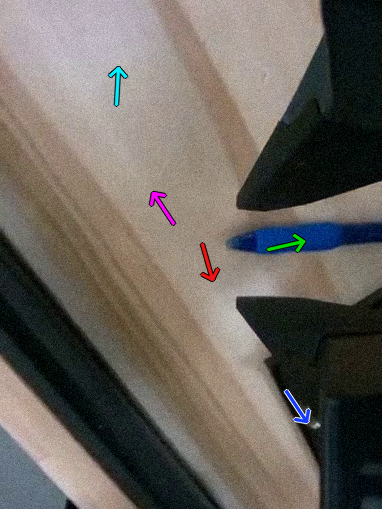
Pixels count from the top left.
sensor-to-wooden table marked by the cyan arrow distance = 12.0 centimeters
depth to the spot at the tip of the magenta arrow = 12.6 centimeters
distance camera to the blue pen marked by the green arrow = 13.0 centimeters
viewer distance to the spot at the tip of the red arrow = 13.3 centimeters
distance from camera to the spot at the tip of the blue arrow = 14.4 centimeters
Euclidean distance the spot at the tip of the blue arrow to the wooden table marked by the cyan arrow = 15.6 centimeters
